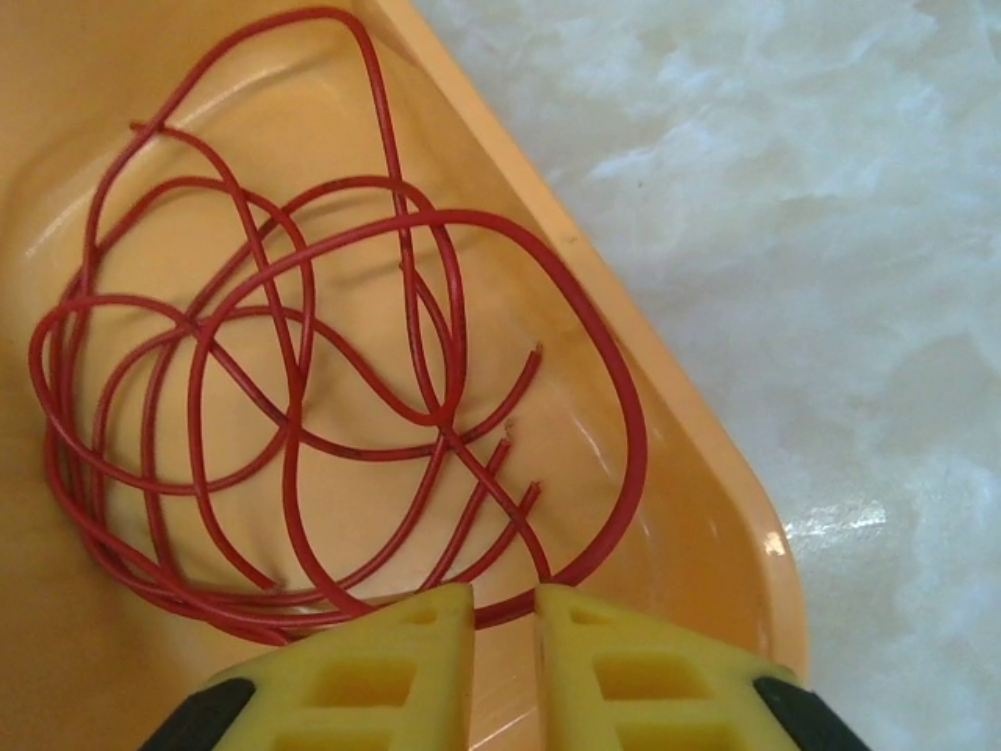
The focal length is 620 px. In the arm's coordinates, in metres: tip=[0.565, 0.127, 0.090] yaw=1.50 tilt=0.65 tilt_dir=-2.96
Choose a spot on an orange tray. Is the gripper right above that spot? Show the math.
Orange tray: at (96, 664)
Where the gripper would land: (551, 564)
Error right in the picture ≈ -0.116 m
Error up in the picture ≈ -0.025 m
Picture right, in the arm's axes = (cos(yaw), sin(yaw)) = (cos(1.50), sin(1.50)) = (0.071, 0.997)
Picture up, in the arm's axes = (-sin(yaw), cos(yaw)) = (-0.997, 0.071)
Move = error right × picture right + error up × picture up = -0.116 × (0.071, 0.997) + (-0.025) × (-0.997, 0.071) = (0.017, -0.117) m
Target = tip + move = (0.565, 0.127) + (0.017, -0.117) = (0.582, 0.010) m
Distance to move = √(0.017² + (-0.117)²) = 0.118 m
Lined up (within 0.02 m)? 0.118 ≥ 0.02, so no
